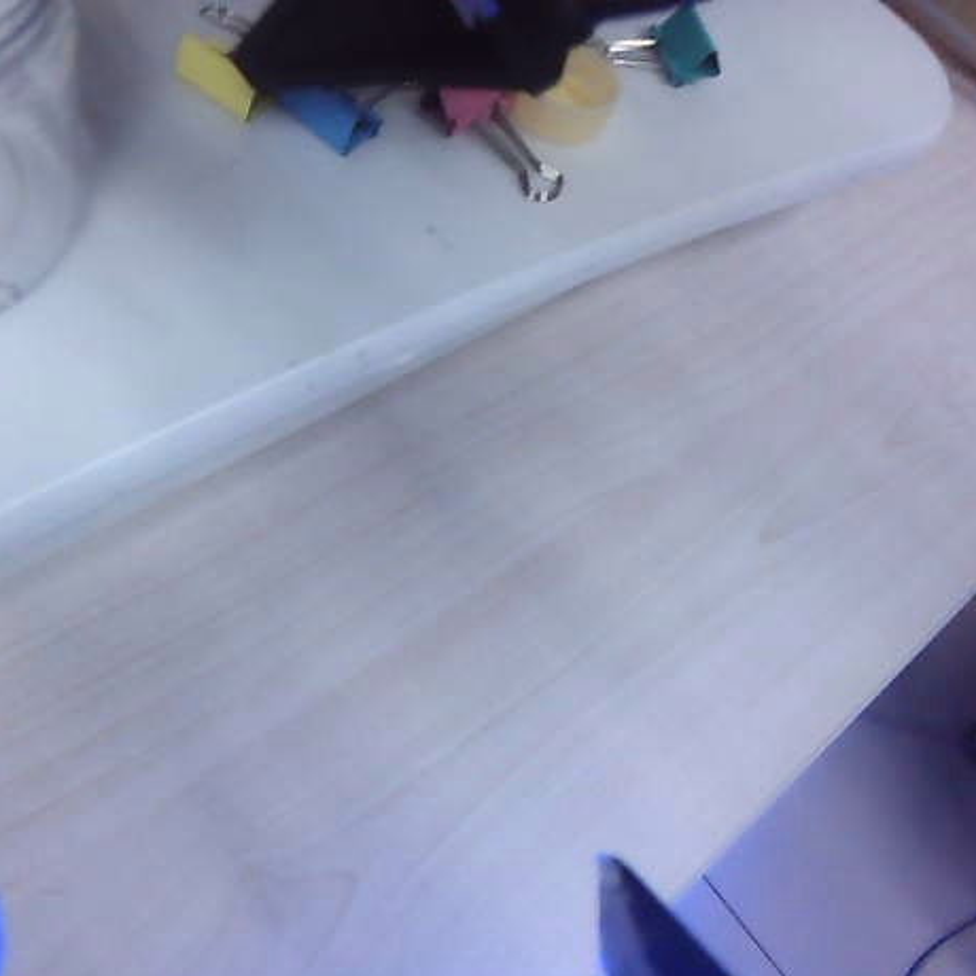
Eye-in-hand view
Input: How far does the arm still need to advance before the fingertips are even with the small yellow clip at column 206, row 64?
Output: 22.6 cm
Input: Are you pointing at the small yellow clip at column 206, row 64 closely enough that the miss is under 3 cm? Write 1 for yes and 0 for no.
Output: 0
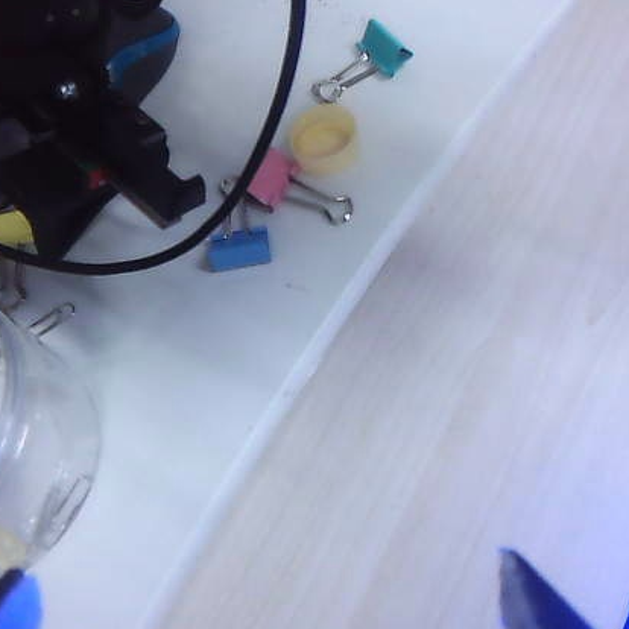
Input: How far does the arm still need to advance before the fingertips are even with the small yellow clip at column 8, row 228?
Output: 20.8 cm
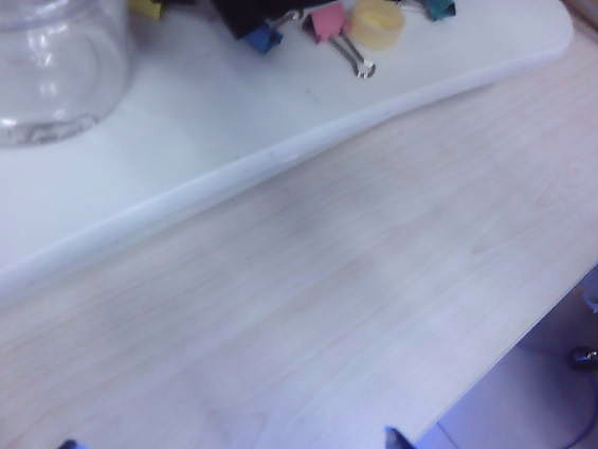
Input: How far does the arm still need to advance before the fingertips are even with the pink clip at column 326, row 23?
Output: 24.3 cm
